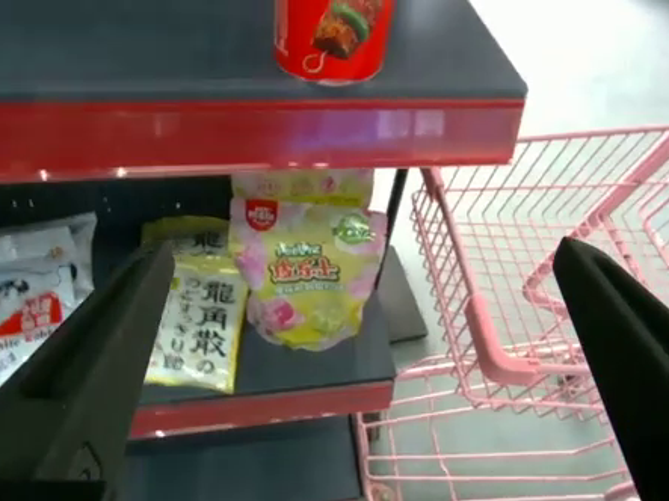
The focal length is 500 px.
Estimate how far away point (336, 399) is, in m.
0.632
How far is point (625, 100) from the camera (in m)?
2.118
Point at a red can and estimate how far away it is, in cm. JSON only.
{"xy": [329, 30], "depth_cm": 25.9}
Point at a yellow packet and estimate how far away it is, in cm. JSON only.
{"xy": [305, 246], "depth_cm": 54.6}
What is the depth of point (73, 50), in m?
0.286
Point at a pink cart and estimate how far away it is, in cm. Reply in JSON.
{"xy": [615, 193], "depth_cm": 71.5}
